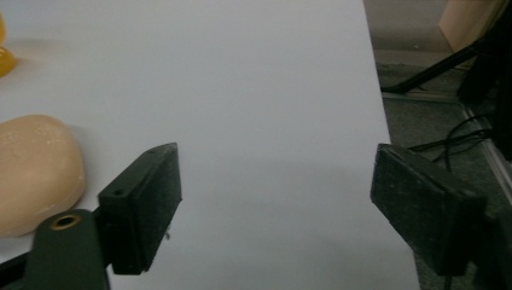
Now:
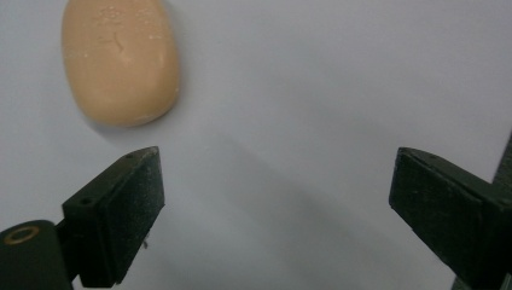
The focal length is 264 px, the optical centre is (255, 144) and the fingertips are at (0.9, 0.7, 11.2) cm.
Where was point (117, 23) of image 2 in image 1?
[15, 142]
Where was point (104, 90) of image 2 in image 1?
out of view
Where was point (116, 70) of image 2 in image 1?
[9, 176]
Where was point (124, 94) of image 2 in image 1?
[18, 194]
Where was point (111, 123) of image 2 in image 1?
[2, 231]
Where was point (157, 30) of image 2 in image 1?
[56, 137]
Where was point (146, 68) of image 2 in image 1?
[43, 165]
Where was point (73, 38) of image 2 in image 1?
out of view
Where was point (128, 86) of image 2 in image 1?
[23, 185]
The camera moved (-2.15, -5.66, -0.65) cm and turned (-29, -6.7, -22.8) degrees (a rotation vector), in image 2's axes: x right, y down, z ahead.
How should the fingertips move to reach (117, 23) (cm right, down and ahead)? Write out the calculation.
Match in image 1: (15, 142)
Lens distortion: small
Corrected for the turn = (15, 142) rotated by (29, 6.7, 22.8) degrees = (67, -102)
Parallax in y = -102 - 23 = -125 px
Pixels from centre = -102 - 144 = -246 px
Depth = (focal length * move down - pixels from centre * move ahead) / parallax = (264 * (-5.66) - (-246) * (-0.65)) / (-125) = (-1494.24 - 159.9) / (-125) = -1654.14 / (-125) = 13.2 cm
Right of the camera = (x - centre x) * depth / focal length = (117 - 255) * 13.2 / 264 = -6.9 cm
Down from the camera = (y - centre y) * depth / focal length = (23 - 144) * 13.2 / 264 = -6.0 cm
Offset = (right, down, depth) - fingertips = (-6.9, -6.0, 13.2) - (0.9, 0.7, 11.2) = (-7.8, -6.7, 2.0) cm
Between the fingers? no
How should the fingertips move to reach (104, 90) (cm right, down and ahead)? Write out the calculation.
Match in image 1: out of view, so can't triangulate
Estimated depth ≈ 12.5 cm
Right of the camera = (x - centre x) * depth / focal length = (104 - 255) * 12.5 / 264 = -7.1 cm
Down from the camera = (y - centre y) * depth / focal length = (90 - 144) * 12.5 / 264 = -2.6 cm
Offset = (right, down, depth) - fingertips = (-7.1, -2.6, 12.5) - (0.9, 0.7, 11.2) = (-8.0, -3.3, 1.3) cm
Between the fingers? no
